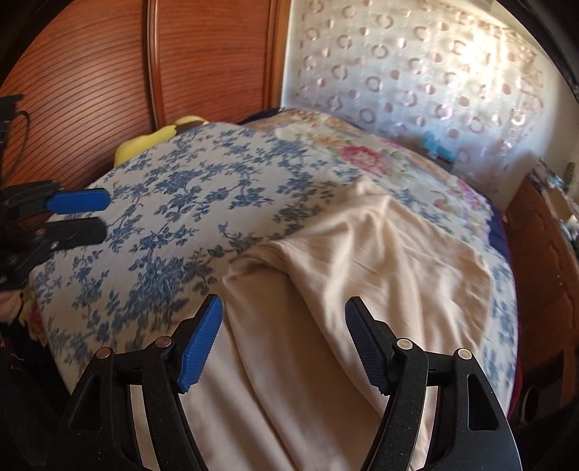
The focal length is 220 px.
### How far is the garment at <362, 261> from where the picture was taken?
18.3 centimetres or so.

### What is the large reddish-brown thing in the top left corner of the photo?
It is a slatted wooden panel that looks like a headboard.

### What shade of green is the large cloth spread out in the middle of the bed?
It's not green; it's beige.

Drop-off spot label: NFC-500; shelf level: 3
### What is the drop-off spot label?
NFC-500

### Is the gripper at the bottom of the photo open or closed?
The gripper is open.

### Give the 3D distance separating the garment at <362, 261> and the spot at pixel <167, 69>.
Roughly 91.7 centimetres in a straight line.

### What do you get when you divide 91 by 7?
Dividing 91 by 7 gives 13.

